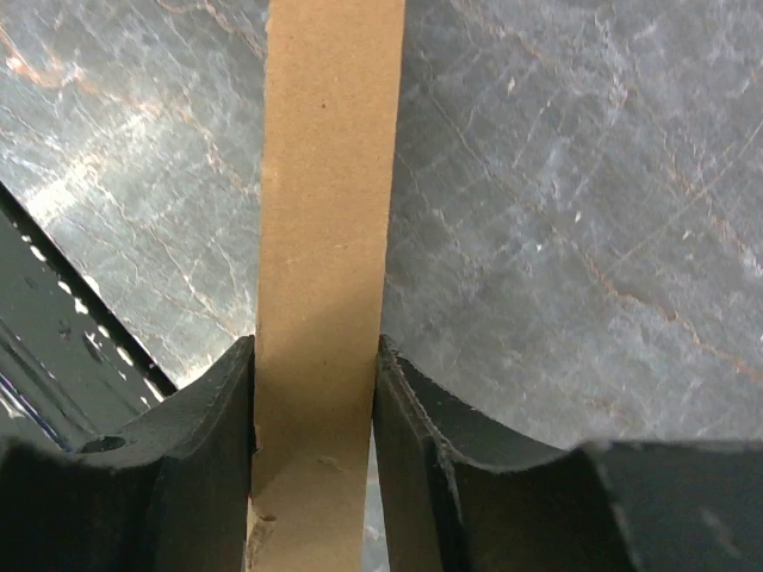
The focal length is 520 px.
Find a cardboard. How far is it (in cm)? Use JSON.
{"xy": [334, 38], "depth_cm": 11.4}
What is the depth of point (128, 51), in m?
0.239
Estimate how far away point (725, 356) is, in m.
0.272
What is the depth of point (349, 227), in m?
0.121
